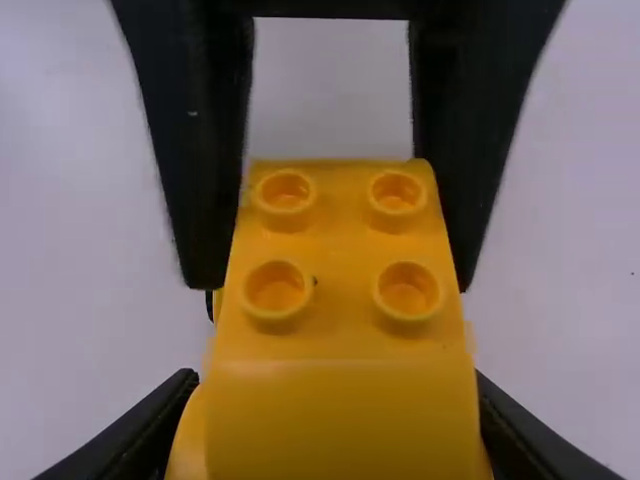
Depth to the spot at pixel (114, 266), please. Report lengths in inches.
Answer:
4.9 inches or so.
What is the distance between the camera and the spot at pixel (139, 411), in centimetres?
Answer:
Roughly 7.0 centimetres from the viewpoint.
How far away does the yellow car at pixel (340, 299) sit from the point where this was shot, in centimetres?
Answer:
I'd estimate 5.9 centimetres.
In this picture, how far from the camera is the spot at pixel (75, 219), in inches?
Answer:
It's about 5.2 inches away.
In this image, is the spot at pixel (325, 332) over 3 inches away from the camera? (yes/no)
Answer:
no
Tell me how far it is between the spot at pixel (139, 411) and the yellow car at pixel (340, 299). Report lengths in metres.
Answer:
Approximately 0.042 metres.
